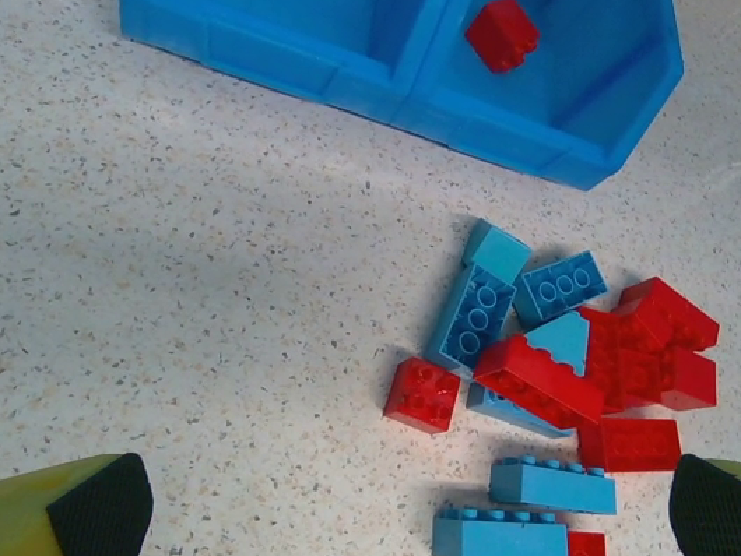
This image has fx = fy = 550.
Could you tell me how far to the left or right the red lego near [504, 34] is from the fingers in centimeters? Right: 6.5 cm
Tell me whether the jaws would still fall short of the red lego near [504, 34] once pushed 53 cm along their axis. (Y/N) N
Camera-to-blue lego near [469, 537] range in centimeters? 26.2 cm
Give me the range from the camera to the light blue brick near [494, 250]. Answer in centimeters. 33.4 cm
The light blue brick near [494, 250], left or right of the fingertips, and how much in centimeters? Right: 5.0 cm
